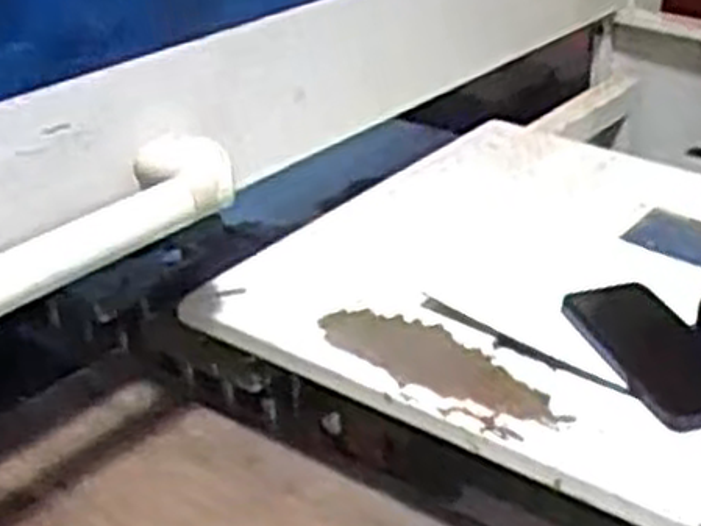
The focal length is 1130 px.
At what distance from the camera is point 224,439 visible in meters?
0.99

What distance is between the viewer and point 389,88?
3.518 ft

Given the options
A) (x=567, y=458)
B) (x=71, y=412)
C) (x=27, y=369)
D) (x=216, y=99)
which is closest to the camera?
(x=567, y=458)

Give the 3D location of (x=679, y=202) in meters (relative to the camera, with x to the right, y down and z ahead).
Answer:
(0.314, -0.058, 1.062)

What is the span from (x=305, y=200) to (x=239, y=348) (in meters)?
0.38

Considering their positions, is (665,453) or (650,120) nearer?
(665,453)

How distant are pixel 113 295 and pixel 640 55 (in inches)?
27.39

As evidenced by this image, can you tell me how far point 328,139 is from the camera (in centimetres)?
104.8

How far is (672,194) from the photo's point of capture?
3.481 ft

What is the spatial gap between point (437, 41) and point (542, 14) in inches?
7.31

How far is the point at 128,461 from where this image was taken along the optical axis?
964mm

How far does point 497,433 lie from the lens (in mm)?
782

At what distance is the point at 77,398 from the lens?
105.3cm

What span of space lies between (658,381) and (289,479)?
310 millimetres

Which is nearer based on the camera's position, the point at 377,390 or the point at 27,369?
the point at 377,390

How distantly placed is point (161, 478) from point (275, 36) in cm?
38.2

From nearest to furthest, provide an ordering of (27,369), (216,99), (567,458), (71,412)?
1. (567,458)
2. (216,99)
3. (71,412)
4. (27,369)

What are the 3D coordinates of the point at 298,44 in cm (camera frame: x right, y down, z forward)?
(-4.5, -19.2, 98.1)

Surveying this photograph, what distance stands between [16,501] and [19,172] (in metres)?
0.28

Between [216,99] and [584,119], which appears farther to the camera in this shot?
[584,119]

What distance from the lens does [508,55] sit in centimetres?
123.2

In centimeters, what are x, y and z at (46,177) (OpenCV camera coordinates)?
(-22.0, -6.2, 81.7)

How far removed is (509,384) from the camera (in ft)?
2.80
